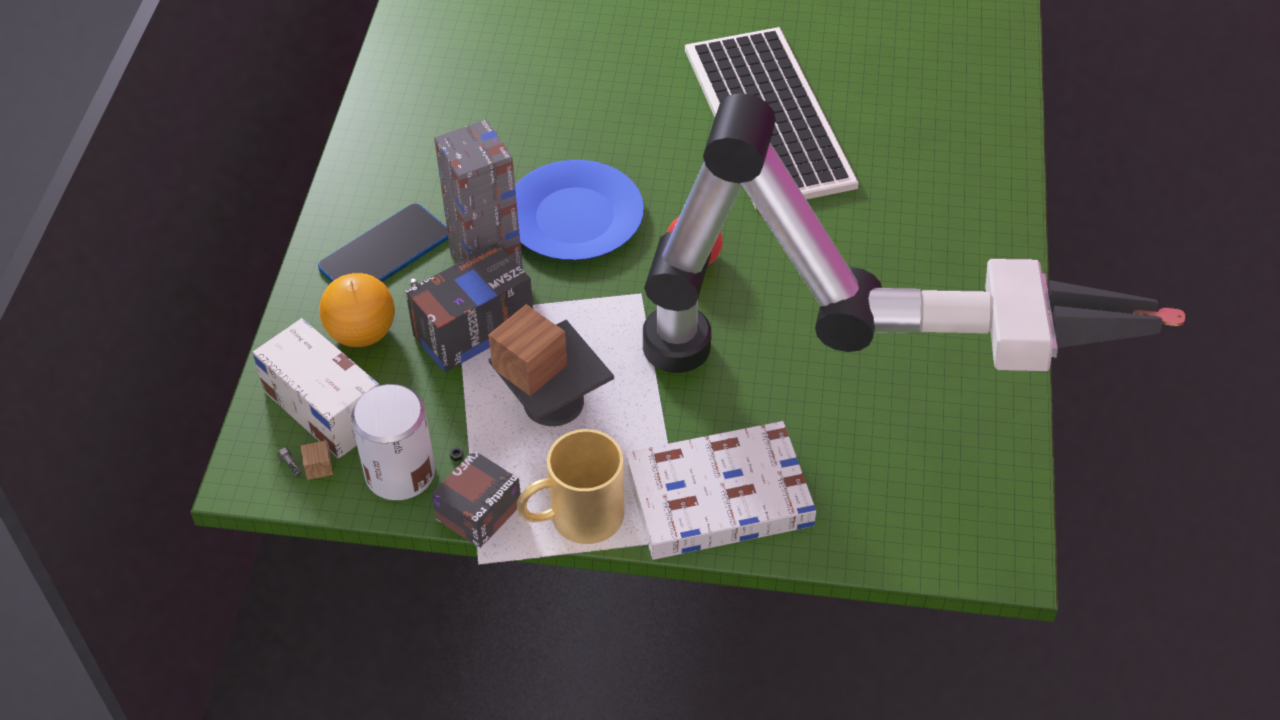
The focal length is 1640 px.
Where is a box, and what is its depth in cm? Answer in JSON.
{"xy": [478, 191], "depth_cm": 177.8}
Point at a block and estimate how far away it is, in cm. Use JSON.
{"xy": [528, 349], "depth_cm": 168.6}
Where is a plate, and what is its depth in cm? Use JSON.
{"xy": [577, 209], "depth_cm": 197.4}
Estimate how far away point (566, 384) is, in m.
1.728
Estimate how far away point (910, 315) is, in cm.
162.6
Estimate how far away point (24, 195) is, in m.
3.077
